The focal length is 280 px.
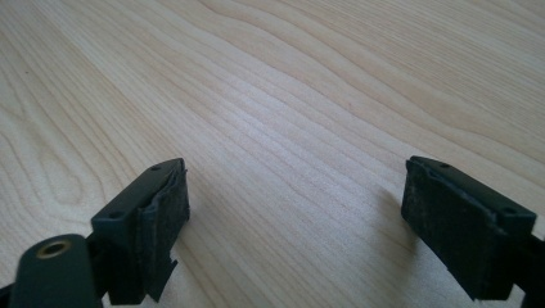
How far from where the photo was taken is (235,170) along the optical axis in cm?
11.2

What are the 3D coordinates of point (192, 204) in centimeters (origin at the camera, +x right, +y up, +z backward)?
(-3.0, -1.9, -10.5)

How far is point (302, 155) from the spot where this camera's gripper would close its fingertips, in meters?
0.007

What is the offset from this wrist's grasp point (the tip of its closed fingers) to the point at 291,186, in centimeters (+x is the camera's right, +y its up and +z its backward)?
(-0.1, -0.6, 0.4)

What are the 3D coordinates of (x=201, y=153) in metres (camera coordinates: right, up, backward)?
(-0.029, 0.000, -0.115)

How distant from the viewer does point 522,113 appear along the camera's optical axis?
0.126m

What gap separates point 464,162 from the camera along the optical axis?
11.4 centimetres

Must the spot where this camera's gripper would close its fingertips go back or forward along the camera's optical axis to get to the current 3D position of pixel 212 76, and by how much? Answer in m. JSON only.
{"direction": "forward", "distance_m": 0.023}

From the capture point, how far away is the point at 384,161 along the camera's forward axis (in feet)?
0.375

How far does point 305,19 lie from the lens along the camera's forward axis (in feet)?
0.512

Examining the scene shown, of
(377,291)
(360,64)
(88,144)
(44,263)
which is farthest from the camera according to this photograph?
(360,64)

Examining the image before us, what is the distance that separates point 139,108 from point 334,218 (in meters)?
0.097

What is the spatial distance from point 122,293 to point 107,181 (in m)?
0.058

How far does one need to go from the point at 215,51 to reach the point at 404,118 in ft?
0.319

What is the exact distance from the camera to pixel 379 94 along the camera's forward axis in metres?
0.131

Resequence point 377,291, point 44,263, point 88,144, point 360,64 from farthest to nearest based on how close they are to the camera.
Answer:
point 360,64 → point 88,144 → point 377,291 → point 44,263

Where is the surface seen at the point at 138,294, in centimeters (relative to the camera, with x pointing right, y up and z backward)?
(-3.1, -3.2, -6.4)

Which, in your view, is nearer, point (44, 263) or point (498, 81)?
point (44, 263)

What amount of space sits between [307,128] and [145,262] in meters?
0.081

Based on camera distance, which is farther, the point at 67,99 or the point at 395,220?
the point at 67,99

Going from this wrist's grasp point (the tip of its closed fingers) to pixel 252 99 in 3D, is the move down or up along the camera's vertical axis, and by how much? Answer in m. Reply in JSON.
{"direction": "up", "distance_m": 0.032}

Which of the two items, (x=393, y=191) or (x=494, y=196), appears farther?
(x=393, y=191)

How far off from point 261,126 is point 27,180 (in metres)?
0.095

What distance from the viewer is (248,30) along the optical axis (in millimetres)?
151

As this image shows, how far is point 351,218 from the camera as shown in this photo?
10.3 cm

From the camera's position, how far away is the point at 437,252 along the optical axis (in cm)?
7.4

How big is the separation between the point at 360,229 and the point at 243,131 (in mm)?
61
